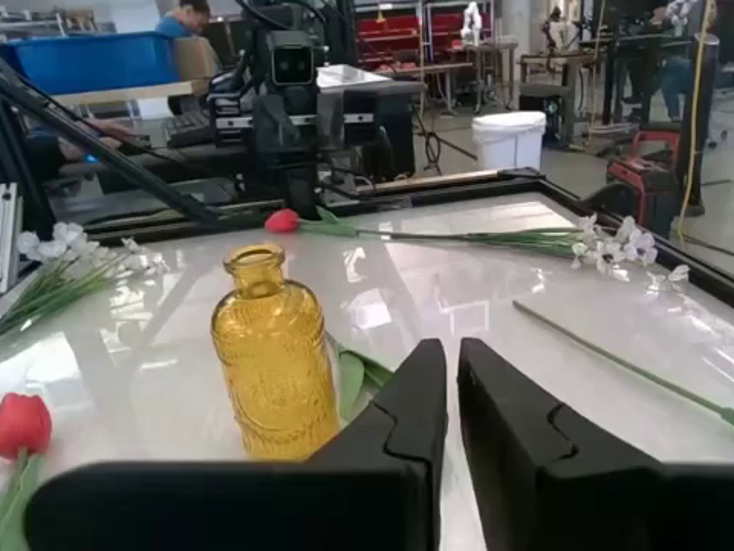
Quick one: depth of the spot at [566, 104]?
431.9 centimeters

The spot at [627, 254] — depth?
48.7 centimeters

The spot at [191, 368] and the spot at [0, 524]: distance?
15.6 centimeters

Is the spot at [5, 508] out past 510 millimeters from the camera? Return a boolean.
false

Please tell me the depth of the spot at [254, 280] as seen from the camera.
27.1 centimeters

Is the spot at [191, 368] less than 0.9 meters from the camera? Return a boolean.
true

